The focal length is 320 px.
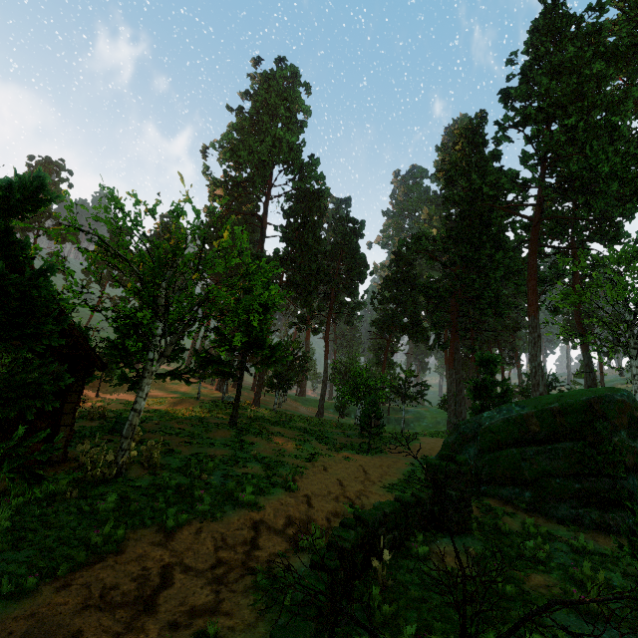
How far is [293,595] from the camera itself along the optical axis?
4.25 m

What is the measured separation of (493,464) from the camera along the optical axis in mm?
13461

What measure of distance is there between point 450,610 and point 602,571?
15.4 ft

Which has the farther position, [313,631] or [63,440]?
[63,440]

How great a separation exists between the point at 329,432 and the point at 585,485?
52.5 ft

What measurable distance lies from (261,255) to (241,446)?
28.4 metres

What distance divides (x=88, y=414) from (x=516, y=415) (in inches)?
1024

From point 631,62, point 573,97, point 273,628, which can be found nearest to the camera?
point 273,628

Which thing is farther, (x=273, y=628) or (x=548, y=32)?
(x=548, y=32)

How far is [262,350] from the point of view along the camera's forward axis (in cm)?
1995

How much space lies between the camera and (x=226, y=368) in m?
19.9

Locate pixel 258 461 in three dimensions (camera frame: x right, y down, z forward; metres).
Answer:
(-2.89, 6.80, 15.27)

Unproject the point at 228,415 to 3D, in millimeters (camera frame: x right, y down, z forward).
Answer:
(-7057, 7525, 24953)

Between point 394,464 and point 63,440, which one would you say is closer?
point 63,440

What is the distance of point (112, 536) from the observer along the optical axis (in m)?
7.01

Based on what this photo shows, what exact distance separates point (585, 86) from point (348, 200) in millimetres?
45113

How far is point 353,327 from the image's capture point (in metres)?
73.8

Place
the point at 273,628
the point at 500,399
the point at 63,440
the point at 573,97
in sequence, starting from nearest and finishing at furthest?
1. the point at 273,628
2. the point at 63,440
3. the point at 500,399
4. the point at 573,97

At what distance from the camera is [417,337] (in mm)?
39594

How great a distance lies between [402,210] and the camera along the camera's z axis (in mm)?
79812

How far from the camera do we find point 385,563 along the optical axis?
703 centimetres

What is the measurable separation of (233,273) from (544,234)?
4733 cm

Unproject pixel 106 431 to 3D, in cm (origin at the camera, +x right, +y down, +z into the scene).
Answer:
(-1047, 552, 1570)
